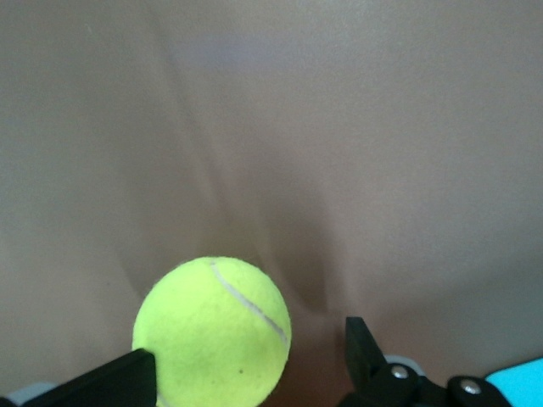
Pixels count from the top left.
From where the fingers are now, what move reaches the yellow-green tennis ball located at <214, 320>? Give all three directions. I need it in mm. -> Left: 12 mm / up: 20 mm / back: 37 mm
